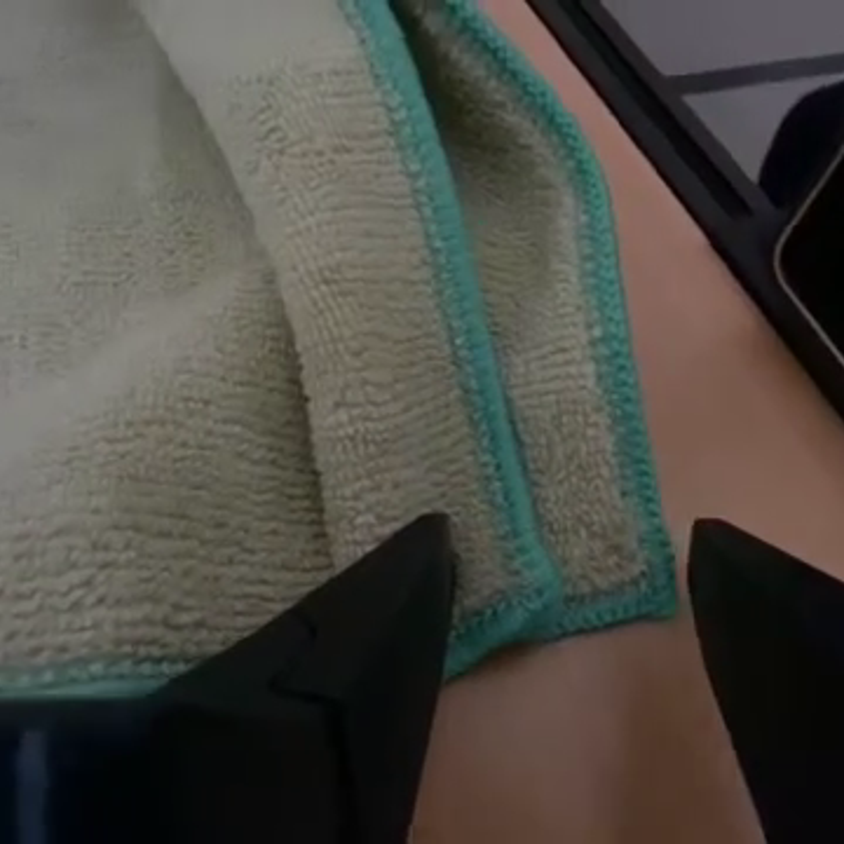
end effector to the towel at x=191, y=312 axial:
1.6 centimeters
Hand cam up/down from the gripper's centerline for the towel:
up
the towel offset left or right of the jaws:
5.8 centimeters to the left
